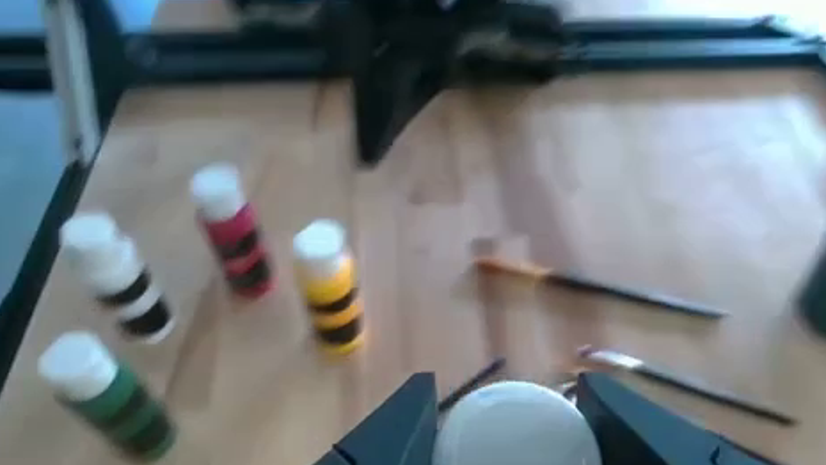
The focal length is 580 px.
Let me know the depth of the yellow bottle near 325,261. Answer: roughly 0.320 m
Before I do anything, I need to know how wide the yellow bottle near 325,261 is. Answer: roughly 0.031 m
